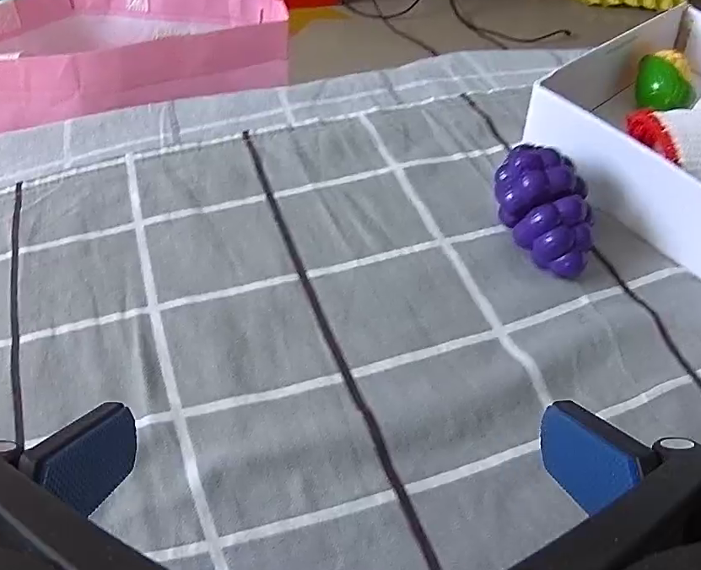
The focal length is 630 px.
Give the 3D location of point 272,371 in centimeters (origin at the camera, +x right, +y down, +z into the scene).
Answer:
(-3.0, 3.3, 23.9)

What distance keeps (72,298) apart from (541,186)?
21.3cm

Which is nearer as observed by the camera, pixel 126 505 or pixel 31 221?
pixel 126 505

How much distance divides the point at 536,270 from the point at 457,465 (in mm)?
100

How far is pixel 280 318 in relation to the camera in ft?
0.839

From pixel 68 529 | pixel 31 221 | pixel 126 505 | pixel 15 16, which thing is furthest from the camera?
pixel 15 16

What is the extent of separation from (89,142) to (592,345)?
0.957 feet

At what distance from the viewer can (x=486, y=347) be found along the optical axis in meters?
0.245

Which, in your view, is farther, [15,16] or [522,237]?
[15,16]

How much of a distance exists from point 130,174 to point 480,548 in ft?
0.828

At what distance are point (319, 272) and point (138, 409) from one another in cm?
9.6

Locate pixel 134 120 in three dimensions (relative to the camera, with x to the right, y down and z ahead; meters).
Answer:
(-0.129, -0.098, 0.353)

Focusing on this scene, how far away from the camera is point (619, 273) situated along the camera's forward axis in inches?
10.52

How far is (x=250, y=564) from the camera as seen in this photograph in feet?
0.625

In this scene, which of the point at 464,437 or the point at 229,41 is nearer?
the point at 464,437

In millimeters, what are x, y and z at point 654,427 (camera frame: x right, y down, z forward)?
(116, 55, 217)

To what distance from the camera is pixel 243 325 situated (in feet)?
0.835

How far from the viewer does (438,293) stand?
263 millimetres

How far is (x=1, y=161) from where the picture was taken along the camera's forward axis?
33.7 cm

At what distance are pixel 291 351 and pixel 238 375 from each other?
2.3cm

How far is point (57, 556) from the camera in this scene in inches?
2.56

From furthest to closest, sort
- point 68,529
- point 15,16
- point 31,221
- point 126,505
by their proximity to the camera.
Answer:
point 15,16 → point 31,221 → point 126,505 → point 68,529

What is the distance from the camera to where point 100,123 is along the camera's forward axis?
1.163 feet
